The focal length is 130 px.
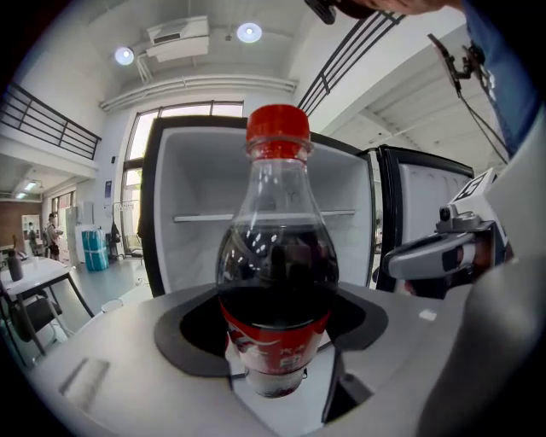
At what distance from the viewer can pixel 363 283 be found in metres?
0.247

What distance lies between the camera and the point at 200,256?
0.289 m

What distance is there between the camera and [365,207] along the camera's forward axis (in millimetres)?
249

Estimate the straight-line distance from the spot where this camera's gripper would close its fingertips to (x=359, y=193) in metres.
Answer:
0.264

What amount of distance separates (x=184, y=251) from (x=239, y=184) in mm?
222

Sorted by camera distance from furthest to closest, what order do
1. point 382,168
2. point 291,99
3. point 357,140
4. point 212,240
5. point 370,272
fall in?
point 291,99
point 357,140
point 212,240
point 370,272
point 382,168

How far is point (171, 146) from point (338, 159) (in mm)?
281

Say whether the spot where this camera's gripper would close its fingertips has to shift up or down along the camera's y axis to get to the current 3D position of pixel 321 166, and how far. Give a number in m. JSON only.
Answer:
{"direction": "up", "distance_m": 0.169}

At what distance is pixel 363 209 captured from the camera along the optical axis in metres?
0.255

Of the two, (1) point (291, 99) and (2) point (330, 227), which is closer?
(2) point (330, 227)

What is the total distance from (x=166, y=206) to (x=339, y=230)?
0.371 meters

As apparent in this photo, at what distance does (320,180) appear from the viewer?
1.230 feet

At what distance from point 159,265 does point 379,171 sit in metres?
0.413

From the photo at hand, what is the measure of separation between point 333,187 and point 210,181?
0.332m

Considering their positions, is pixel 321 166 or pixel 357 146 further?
pixel 357 146

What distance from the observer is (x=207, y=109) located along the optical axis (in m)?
2.777

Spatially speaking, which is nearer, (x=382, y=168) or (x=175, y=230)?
(x=175, y=230)

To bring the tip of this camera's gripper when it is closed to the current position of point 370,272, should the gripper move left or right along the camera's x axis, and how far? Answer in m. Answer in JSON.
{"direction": "right", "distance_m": 0.220}

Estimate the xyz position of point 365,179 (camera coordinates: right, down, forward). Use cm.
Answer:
(20.3, -8.4, 24.3)

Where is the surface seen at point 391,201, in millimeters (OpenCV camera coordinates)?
(233, -33, 202)

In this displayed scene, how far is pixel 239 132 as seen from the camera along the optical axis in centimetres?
14.9

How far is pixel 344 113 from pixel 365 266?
79.04 inches

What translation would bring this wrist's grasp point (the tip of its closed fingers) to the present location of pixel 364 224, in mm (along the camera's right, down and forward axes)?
(195, -38, 142)

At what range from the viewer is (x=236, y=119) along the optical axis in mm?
145

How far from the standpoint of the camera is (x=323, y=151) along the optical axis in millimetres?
202

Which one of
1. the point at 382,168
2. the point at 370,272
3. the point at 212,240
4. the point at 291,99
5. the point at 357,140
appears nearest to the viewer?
the point at 382,168

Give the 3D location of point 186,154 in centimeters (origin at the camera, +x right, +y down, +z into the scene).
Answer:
(-13.4, -9.9, 16.5)
